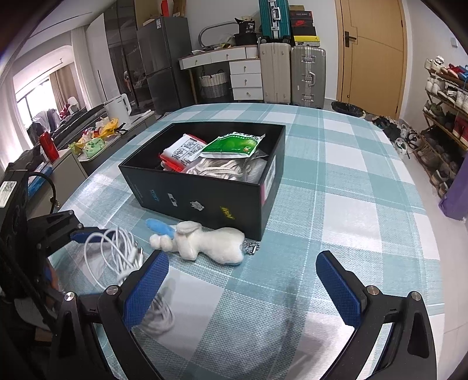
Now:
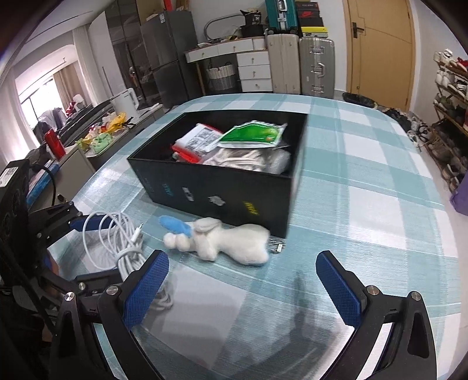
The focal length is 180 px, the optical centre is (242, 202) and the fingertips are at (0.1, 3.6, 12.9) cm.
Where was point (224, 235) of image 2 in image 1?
[204, 237]
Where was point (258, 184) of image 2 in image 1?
[233, 191]
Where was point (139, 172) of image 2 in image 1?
[129, 179]
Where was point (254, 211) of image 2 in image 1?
[230, 216]
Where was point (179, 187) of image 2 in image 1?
[164, 193]
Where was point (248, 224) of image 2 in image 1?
[226, 227]
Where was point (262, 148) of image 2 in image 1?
[239, 158]
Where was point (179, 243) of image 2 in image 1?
[163, 243]
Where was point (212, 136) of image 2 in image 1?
[197, 146]
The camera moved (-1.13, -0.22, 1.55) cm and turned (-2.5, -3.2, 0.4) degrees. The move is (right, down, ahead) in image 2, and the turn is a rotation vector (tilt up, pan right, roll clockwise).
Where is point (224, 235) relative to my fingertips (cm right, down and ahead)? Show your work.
In image 1: (204, 237)
Lens distortion: small
Corrected for the turn = (204, 237) rotated by (2.5, 3.2, -0.4) degrees = (215, 229)
Disparity in x = 215 - 224 = -9 px, too small to triangulate
Depth ≈ 14.5 cm
Right of the camera = (x - centre x) × depth / focal length = (224 - 242) × 14.5 / 180 = -1.4 cm
Down from the camera = (y - centre y) × depth / focal length = (235 - 202) × 14.5 / 180 = 2.7 cm
Offset = (right, down, depth) - fingertips = (-1.4, 2.7, 14.5) - (0.1, 3.6, 12.9) = (-1.5, -0.9, 1.6) cm
Would closing now pinch that exact spot? no
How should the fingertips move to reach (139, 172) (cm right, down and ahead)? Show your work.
In image 1: (129, 179)
Lens distortion: too large to triangulate
Depth ≈ 17.4 cm
Right of the camera ≈ -11.4 cm
Down from the camera ≈ -3.3 cm
Offset = (right, down, depth) - fingertips = (-11.4, -3.3, 17.4) - (0.1, 3.6, 12.9) = (-11.5, -6.9, 4.5) cm
Would closing now pinch that exact spot? no
